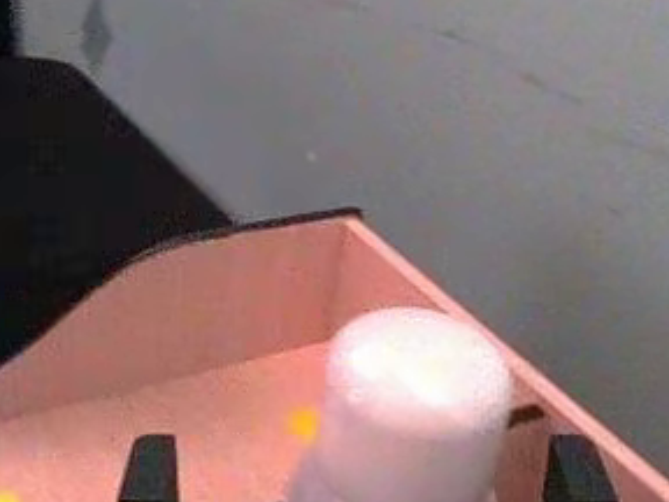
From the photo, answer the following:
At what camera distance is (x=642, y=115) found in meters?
0.329

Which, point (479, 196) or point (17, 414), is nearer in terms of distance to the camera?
point (17, 414)

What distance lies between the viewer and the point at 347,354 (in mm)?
169

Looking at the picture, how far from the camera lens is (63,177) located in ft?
2.075

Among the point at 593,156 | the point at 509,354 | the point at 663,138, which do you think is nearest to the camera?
the point at 509,354

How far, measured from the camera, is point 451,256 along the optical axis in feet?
1.431

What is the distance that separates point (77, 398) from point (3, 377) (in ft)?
0.092

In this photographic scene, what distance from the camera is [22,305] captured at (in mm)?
496

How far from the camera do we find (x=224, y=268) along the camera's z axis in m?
0.315

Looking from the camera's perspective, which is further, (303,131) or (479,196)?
(303,131)

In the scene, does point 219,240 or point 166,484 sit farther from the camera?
point 219,240

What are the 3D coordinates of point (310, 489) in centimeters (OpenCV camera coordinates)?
(-0.5, 4.5, 17.9)

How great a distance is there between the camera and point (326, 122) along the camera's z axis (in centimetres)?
50.3

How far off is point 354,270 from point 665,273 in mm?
113

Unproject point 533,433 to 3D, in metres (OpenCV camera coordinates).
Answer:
(0.055, 0.050, 0.259)

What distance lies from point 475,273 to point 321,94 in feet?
0.468

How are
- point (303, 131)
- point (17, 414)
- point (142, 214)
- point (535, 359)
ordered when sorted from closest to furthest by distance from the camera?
point (17, 414) → point (535, 359) → point (303, 131) → point (142, 214)

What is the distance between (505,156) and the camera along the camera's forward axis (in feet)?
1.289

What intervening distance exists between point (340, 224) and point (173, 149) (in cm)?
38.0

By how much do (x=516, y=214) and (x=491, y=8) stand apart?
0.088 metres

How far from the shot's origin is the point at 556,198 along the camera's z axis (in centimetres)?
37.3

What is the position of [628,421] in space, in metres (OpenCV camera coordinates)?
(0.115, 0.066, 0.366)

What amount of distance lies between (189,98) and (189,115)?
12mm
